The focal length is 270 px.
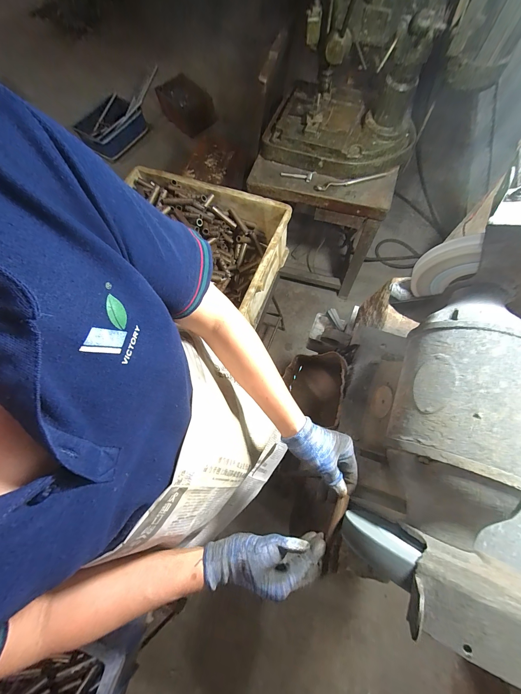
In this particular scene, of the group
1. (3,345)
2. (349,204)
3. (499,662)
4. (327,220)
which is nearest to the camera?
(3,345)

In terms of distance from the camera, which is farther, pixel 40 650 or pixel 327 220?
pixel 327 220

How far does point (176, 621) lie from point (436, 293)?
1.50 metres

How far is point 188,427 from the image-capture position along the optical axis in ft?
0.98

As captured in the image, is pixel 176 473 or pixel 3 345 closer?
pixel 3 345

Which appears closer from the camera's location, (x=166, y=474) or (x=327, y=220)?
(x=166, y=474)

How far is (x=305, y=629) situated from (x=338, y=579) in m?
0.21

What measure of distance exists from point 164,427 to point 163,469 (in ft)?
0.14

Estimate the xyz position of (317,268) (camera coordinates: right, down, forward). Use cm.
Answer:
(33.8, -46.8, 159.9)

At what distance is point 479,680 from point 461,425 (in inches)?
52.91

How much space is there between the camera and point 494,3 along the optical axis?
60.2 cm

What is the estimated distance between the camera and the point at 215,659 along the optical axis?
1.02 metres

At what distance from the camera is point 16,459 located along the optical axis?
0.16 m

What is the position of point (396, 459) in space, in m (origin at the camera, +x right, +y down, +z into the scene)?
(0.181, 0.151, 0.358)

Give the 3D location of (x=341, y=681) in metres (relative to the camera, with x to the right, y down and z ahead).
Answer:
(0.297, 1.230, 0.984)

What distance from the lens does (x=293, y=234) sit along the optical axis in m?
1.80

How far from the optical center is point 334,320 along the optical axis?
69.4 cm

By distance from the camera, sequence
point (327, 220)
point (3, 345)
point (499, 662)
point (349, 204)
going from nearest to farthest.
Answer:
1. point (3, 345)
2. point (499, 662)
3. point (349, 204)
4. point (327, 220)

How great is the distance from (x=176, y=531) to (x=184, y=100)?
2623 millimetres

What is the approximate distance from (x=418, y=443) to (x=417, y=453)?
0.01 metres

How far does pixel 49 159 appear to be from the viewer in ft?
0.52

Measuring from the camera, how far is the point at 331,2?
0.67 meters

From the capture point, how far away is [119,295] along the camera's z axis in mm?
201
